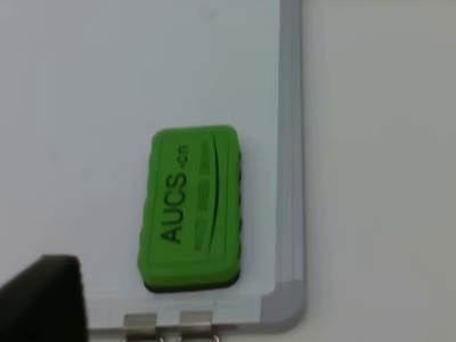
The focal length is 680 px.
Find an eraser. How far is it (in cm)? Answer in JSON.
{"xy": [189, 208], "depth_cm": 41.6}
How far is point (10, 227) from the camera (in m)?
0.441
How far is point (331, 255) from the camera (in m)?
0.415
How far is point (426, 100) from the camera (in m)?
0.485
